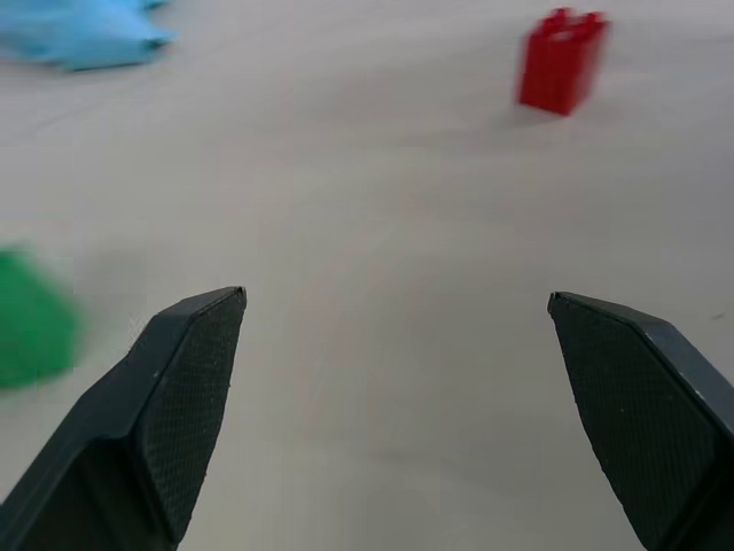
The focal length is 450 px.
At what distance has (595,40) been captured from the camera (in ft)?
0.812

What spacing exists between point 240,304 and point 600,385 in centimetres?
7.3

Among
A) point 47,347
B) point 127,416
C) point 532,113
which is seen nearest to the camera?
point 127,416

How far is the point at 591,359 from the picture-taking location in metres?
0.084

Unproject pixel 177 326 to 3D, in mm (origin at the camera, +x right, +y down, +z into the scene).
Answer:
(-30, 8, 72)

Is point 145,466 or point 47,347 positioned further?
point 47,347

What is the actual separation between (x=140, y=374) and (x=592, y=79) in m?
0.282

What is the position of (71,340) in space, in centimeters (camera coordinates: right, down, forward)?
(-11.5, 2.5, 17.4)

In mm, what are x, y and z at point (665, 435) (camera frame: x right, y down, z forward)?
(43, 23, 65)

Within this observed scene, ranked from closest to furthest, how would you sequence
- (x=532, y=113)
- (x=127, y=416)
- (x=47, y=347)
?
1. (x=127, y=416)
2. (x=47, y=347)
3. (x=532, y=113)

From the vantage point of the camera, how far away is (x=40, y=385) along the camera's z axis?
0.168m

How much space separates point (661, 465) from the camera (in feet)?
0.215

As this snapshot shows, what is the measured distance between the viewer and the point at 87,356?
173 millimetres

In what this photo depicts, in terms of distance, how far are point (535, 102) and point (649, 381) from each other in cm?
22.9

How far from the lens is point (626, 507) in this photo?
0.071m

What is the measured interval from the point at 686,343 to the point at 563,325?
0.027 m

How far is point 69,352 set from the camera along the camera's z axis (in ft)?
0.568

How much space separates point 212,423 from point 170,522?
0.72 inches

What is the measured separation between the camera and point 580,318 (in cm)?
8.9

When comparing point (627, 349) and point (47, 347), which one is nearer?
point (627, 349)

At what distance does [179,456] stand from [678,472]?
0.235 feet

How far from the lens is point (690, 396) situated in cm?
6.1
